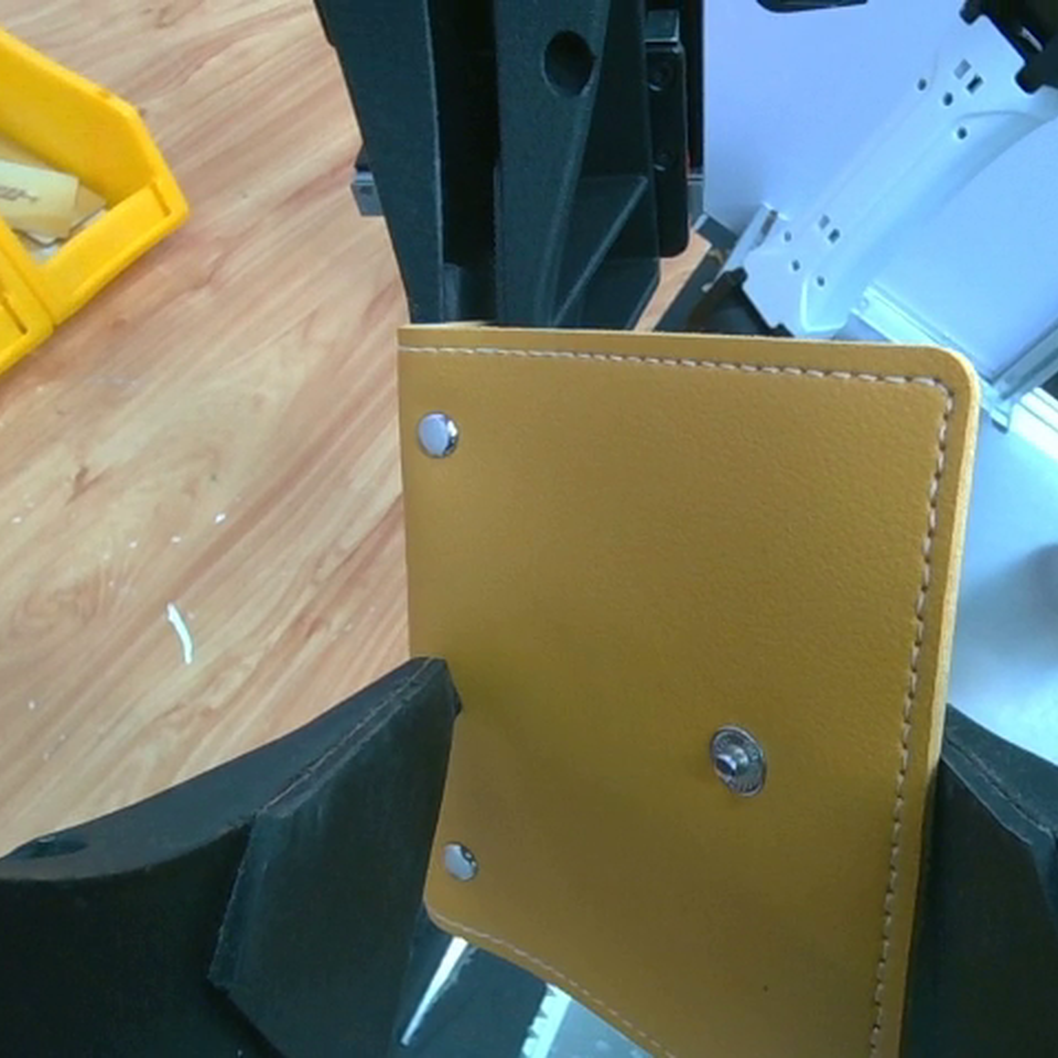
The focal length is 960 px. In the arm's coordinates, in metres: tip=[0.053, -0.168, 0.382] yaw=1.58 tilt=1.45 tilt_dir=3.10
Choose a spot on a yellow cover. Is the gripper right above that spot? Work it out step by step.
Yellow cover: pixel (688, 508)
Spot straight below the gripper: (633, 657)
Error right in the picture ≈ -0.011 m (as if seen from straight overhead; perspective puts the point's pixel right of the landing spot)
Error up in the picture ≈ 0.000 m
Picture right, in the arm's axes = (cos(yaw), sin(yaw)) = (cos(1.58), sin(1.58)) = (-0.009, 1.000)
Picture up, in the arm's axes = (-sin(yaw), cos(yaw)) = (-1.000, -0.009)
Move = error right × picture right + error up × picture up = -0.011 × (-0.009, 1.000) + 0.000 × (-1.000, -0.009) = (0.000, -0.011) m
Goal = tip + move = (0.053, -0.168) + (0.000, -0.011) = (0.053, -0.179) m
Length of the move = √(0.000² + (-0.011)²) = 0.011 m
Lined up (within 0.02 m)? 0.011 < 0.02, so yes
